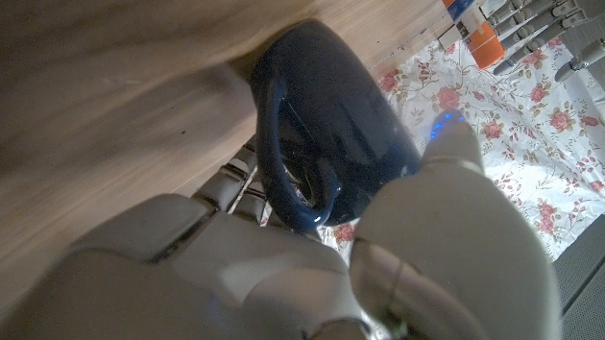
### How far is the glue stick at column 473, row 23 from me, looking through this camera?
The range from the camera to the glue stick at column 473, row 23 is 27.1 cm.

### Taking the point at column 240, row 123 as the reference, how far behind it is the point at column 525, row 129 in depth?
Subtracting the depth of the point at column 240, row 123 from that of the point at column 525, row 129 gives 51.3 cm.

### Tell me how much more distant the point at column 520, row 172 is than the point at column 110, row 197.
The point at column 520, row 172 is farther from the camera than the point at column 110, row 197 by 52.3 cm.

### Can you measure the point at column 240, row 123 to the glue stick at column 473, row 23?
A straight line from the point at column 240, row 123 to the glue stick at column 473, row 23 would be 31.0 cm long.

### Please compare the point at column 367, row 28 and the point at column 558, row 216 and say which is nearer to the camera.
For the point at column 367, row 28 versus the point at column 558, row 216, closer to the camera is the point at column 367, row 28.

### From this vantage point, how far off is the point at column 150, row 82?
In camera coordinates, the point at column 150, row 82 has a depth of 9.7 cm.

### Q: distance between the point at column 520, row 172 and the point at column 558, row 216?
Taking depth into account, the point at column 520, row 172 and the point at column 558, row 216 are 22.9 cm apart.

